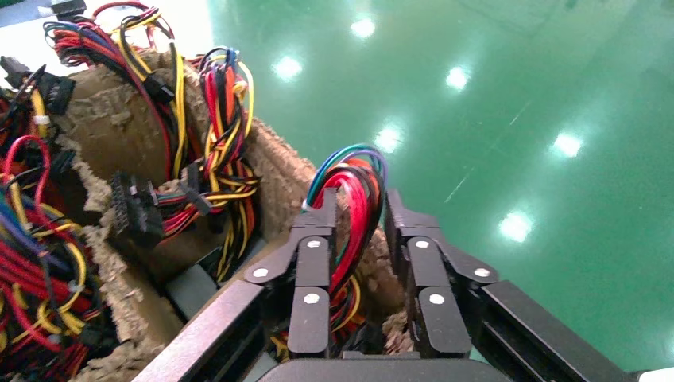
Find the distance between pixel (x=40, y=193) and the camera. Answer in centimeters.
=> 17.6 centimeters.
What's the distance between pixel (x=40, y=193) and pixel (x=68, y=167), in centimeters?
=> 3.6 centimeters.
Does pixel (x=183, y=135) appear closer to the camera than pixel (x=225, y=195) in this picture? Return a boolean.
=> False
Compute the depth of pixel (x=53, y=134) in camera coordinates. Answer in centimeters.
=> 19.9 centimeters.
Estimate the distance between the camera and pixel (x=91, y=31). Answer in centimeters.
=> 21.7 centimeters.
